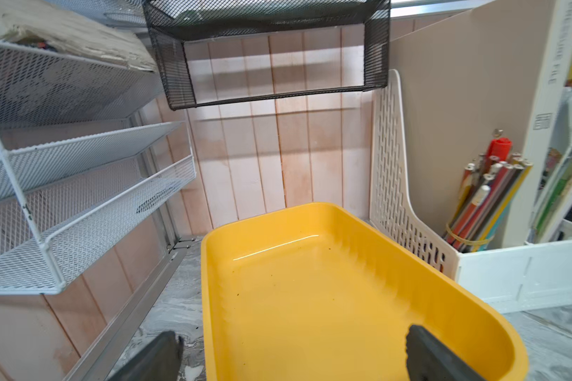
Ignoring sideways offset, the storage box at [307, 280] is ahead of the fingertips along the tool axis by 8.4 in.
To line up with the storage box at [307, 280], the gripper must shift right.
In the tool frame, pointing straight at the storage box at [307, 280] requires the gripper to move down.
